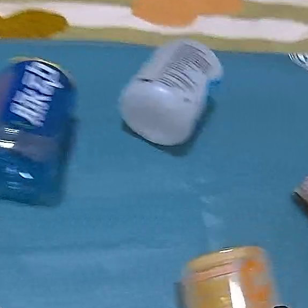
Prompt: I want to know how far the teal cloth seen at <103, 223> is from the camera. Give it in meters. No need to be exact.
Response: ~0.28 meters

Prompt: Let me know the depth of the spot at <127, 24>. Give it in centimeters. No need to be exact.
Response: ~73 centimeters

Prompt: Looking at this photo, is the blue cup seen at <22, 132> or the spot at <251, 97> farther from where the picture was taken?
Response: The spot at <251, 97>

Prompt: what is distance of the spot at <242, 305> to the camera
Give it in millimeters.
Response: ~205 millimeters

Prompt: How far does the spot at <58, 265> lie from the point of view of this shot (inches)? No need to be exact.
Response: ~10 inches

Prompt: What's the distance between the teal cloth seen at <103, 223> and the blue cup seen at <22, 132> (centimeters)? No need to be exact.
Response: ~9 centimeters

